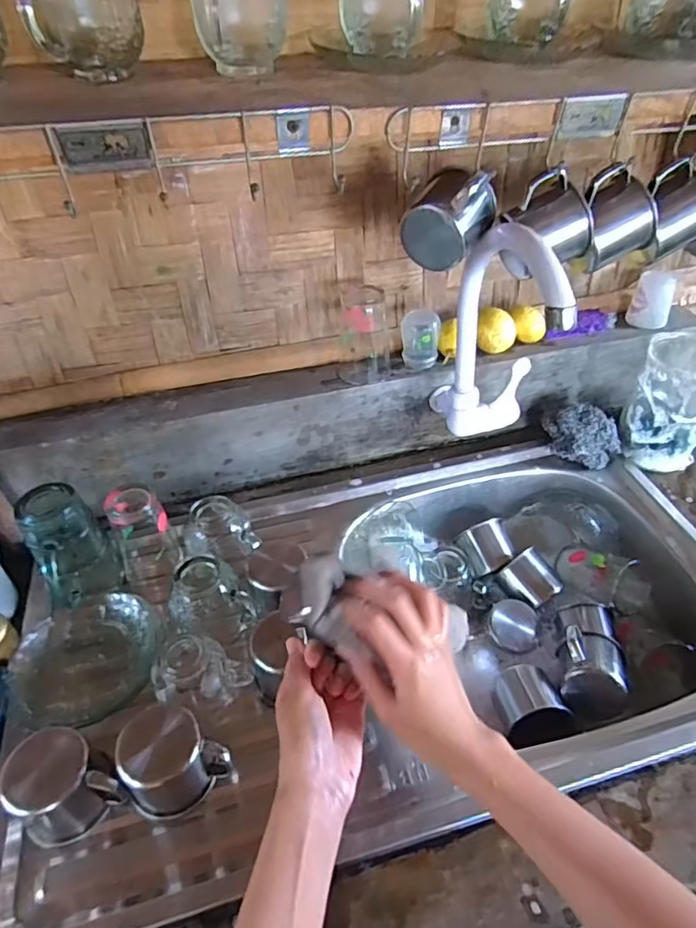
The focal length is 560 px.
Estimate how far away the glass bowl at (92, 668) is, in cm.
54.2
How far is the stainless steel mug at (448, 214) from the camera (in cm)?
50.8
